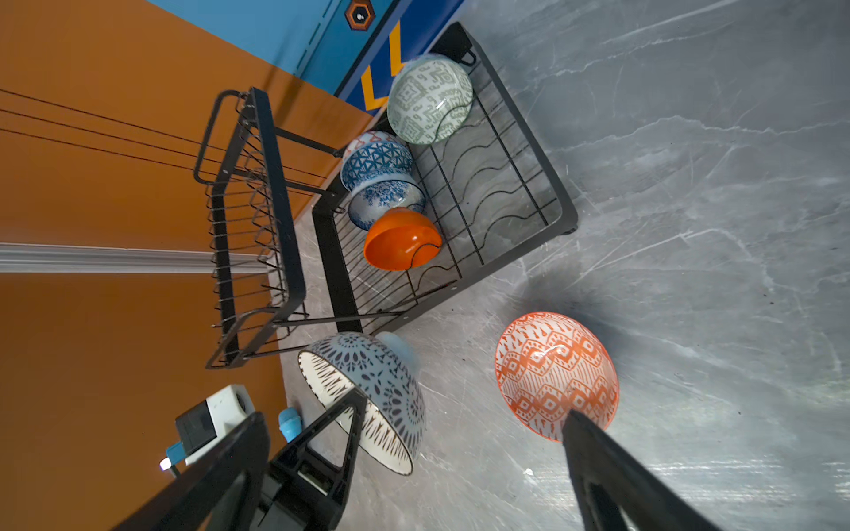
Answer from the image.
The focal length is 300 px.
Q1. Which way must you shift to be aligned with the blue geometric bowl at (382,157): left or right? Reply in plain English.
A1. Left, no doubt.

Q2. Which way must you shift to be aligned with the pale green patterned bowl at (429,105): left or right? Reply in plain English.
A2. Right, no doubt.

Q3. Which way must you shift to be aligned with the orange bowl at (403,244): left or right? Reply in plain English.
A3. Left, no doubt.

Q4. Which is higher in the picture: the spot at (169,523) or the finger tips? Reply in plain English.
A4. In the picture, the finger tips appear higher than the spot at (169,523).

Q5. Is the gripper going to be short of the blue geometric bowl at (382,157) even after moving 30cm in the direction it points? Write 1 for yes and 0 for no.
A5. 1

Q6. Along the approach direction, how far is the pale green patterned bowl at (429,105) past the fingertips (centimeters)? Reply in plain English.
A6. Approx. 41.9cm.

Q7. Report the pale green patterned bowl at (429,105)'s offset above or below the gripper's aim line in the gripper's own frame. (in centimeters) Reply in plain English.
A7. Moving 7.7cm up aligns it.

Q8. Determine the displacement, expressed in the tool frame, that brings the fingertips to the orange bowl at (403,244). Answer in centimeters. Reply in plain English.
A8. Move the gripper 1.3cm left, 9.6cm down and 34.3cm forward.

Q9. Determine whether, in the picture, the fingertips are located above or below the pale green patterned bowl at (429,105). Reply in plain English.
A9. In the picture, the fingertips are below the pale green patterned bowl at (429,105).

